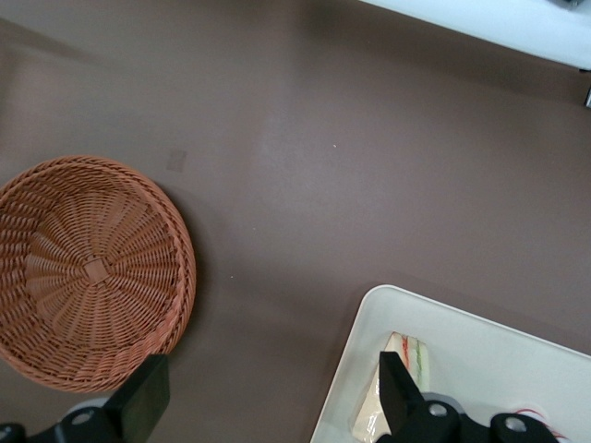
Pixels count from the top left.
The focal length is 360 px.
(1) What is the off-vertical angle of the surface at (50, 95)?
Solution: 90 deg.
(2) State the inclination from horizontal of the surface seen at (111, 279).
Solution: 4 deg.
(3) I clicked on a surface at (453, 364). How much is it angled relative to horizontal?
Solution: 1 deg.
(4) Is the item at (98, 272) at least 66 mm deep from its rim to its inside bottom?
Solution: No.
